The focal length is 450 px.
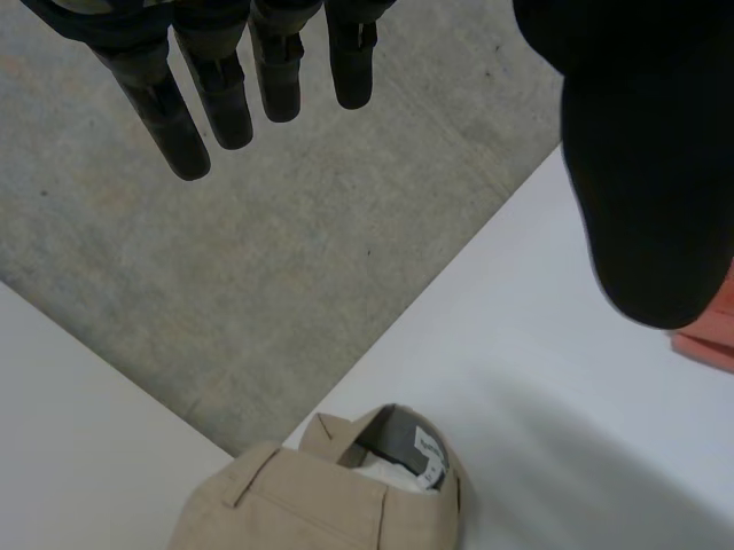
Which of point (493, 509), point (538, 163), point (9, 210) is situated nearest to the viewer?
point (493, 509)

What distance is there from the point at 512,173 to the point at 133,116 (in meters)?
0.534

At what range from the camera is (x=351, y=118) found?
62.8cm

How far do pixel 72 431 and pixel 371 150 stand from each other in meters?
0.506

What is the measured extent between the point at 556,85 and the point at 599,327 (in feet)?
1.619

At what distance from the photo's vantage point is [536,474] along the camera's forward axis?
0.267 m

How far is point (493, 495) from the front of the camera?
28.1 cm

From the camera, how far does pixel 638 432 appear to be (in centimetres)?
23.8

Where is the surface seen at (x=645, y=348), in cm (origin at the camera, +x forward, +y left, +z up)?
(27.4, -17.0, -4.3)

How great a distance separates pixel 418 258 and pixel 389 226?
0.065 meters

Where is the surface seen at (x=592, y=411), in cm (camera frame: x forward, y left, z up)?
(27.0, -13.5, -8.0)

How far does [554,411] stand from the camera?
0.293 metres

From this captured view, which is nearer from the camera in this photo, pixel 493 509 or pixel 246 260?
pixel 493 509

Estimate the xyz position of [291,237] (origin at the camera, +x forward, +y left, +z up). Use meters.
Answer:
(0.638, 0.108, 0.058)

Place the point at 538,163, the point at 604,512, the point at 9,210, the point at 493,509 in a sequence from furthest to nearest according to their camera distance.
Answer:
the point at 538,163
the point at 9,210
the point at 493,509
the point at 604,512

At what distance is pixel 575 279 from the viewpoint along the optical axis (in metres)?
0.384

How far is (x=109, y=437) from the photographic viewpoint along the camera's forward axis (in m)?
0.527

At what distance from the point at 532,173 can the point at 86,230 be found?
635mm

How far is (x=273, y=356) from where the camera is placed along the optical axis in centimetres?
65.7

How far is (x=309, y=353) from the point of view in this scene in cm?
66.5

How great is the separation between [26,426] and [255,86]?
1.571ft

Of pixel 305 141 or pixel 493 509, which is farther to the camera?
pixel 305 141

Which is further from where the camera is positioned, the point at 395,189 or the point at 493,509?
the point at 395,189
